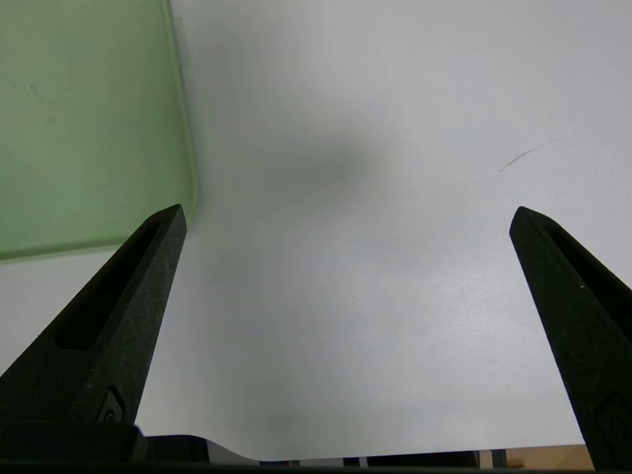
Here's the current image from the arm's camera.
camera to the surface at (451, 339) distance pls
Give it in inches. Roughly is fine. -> 11 inches.
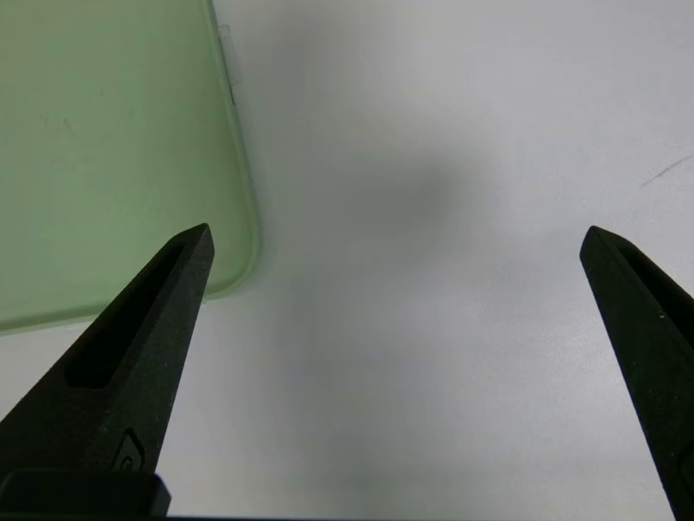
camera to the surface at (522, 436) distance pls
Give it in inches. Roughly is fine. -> 10 inches.
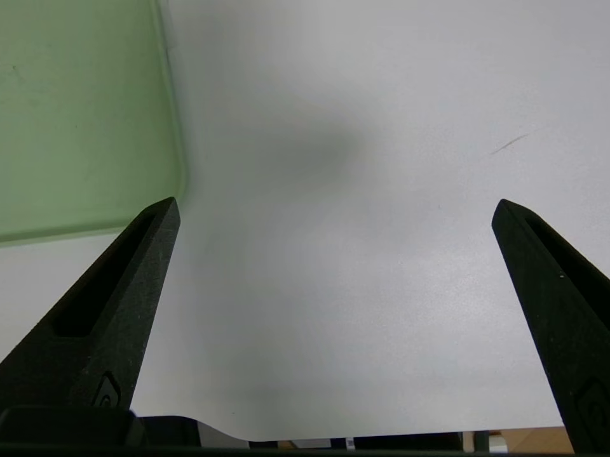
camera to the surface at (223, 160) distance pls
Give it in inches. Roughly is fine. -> 10 inches.
